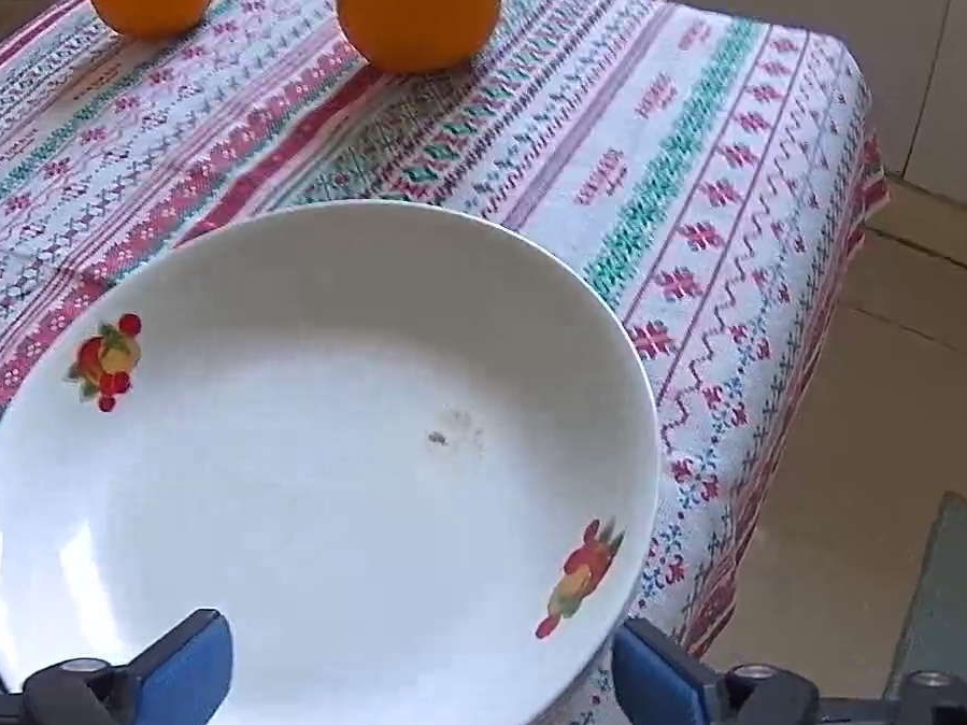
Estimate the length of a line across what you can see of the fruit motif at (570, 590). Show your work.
Real size ≈ 3.1 cm
Edge pixels: (542, 638), (613, 521)
Size in pixels = √((613 - 542)² + (638 - 521)²) = 137 px
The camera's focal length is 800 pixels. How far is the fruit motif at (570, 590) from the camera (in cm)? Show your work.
Depth = focal length · real size / size in pixels = 800 · 3.1 / 137 = 18.1 cm
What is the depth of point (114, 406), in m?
0.237
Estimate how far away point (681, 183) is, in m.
0.298
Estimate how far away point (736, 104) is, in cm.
32.5
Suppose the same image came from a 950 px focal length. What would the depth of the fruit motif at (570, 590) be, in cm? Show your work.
Depth = focal length · real size / size in pixels = 950 · 3.1 / 137 = 21.5 cm
